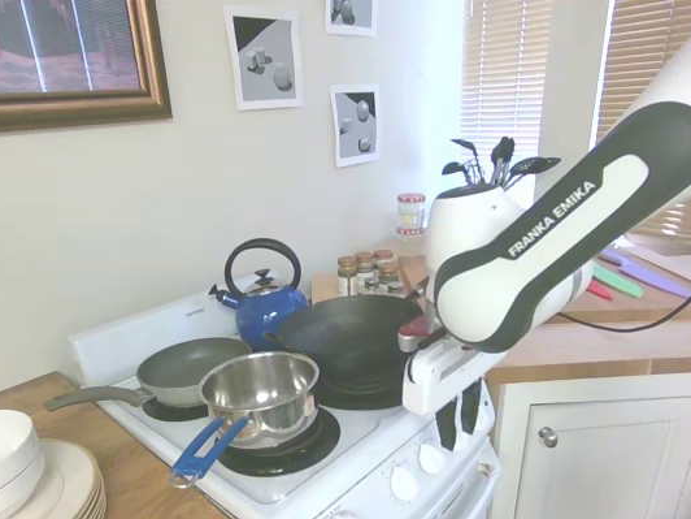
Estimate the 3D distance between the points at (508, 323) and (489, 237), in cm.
13.6
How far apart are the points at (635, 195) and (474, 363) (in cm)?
33.1
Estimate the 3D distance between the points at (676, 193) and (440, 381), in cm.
31.9
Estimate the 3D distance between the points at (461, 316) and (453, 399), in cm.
22.2
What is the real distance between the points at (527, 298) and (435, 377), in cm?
19.3
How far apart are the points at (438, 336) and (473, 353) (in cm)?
7.6
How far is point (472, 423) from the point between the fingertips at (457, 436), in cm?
2.7
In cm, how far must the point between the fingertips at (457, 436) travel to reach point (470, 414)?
3.7
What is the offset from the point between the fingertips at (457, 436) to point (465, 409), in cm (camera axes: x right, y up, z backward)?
1.0, 3.9, 0.3
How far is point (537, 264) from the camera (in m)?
0.41
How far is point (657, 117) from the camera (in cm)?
33.8
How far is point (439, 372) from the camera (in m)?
0.60
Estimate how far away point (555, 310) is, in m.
0.49
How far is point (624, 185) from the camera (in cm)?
35.9
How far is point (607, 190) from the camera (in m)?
0.37
